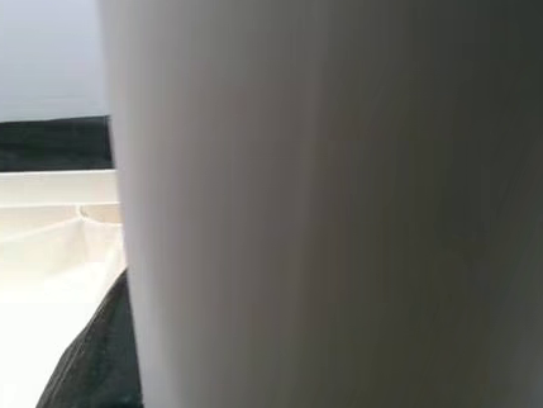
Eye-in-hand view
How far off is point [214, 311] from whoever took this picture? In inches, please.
2.5 in
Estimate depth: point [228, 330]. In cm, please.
6.4 cm
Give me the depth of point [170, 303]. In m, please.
0.068 m
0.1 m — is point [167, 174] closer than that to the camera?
yes
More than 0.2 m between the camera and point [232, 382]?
no
